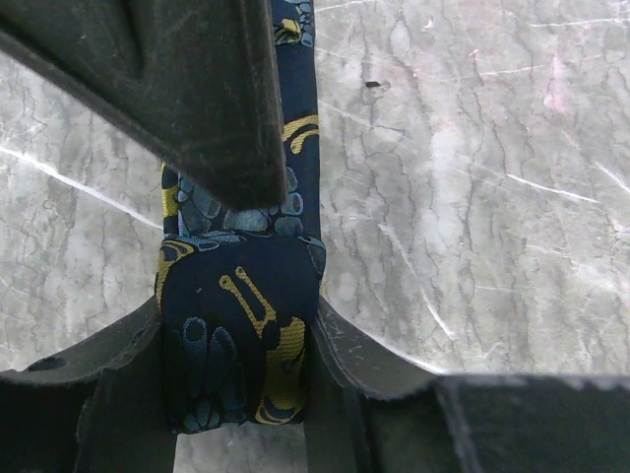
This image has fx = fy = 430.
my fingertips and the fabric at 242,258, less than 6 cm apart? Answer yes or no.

yes

